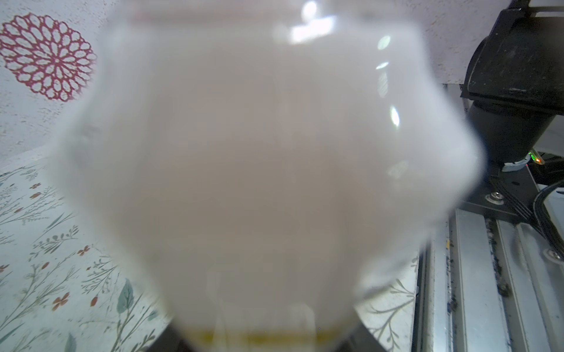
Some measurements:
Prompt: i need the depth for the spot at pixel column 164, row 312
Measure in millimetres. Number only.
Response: 160

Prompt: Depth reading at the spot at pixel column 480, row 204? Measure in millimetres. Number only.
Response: 196

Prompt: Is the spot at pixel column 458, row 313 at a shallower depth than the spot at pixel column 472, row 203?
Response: yes

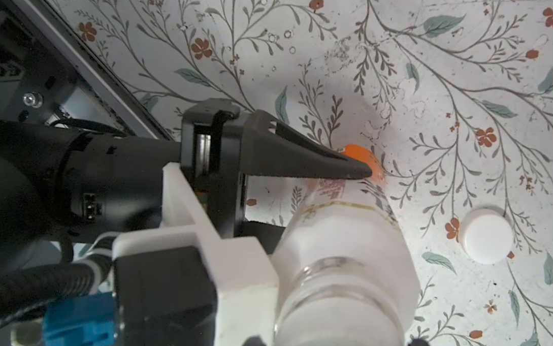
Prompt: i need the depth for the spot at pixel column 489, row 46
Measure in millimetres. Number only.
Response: 234

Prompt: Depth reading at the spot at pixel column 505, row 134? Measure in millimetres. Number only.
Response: 239

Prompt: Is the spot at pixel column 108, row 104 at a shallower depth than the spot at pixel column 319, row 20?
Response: no

